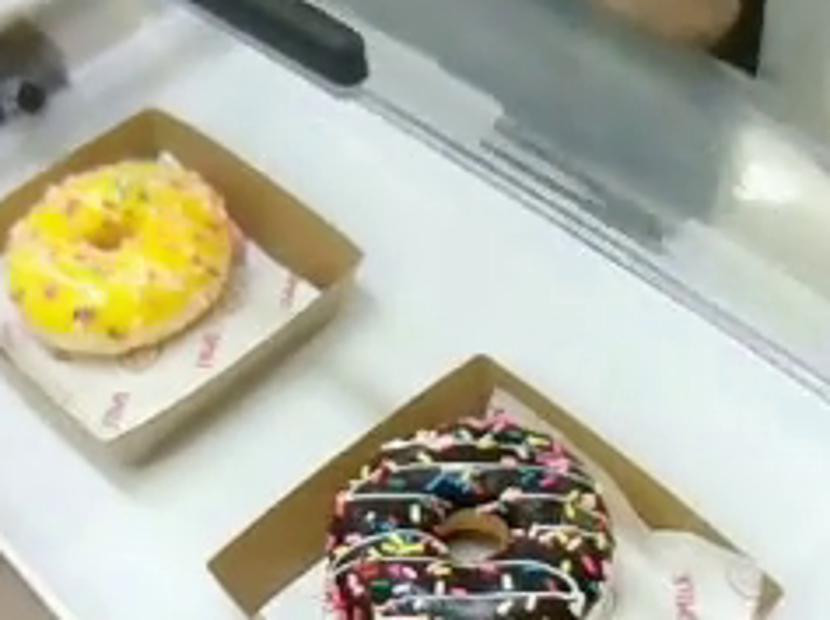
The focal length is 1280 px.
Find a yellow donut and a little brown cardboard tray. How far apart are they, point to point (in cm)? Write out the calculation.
Yellow donut: at (120, 257), depth ≈ 46.9 cm
Little brown cardboard tray: at (292, 239), depth ≈ 50.0 cm
Difference in the image plane ≈ 6.4 cm
Depth difference = 50.0 - 46.9 = 3.1 cm
Total distance = sqrt(difference in the image plane^2 + depth difference^2) = sqrt(6.4^2 + 3.1^2) = 7.1 cm
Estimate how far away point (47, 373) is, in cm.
48.0
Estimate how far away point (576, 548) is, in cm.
38.7
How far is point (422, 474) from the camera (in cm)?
40.5
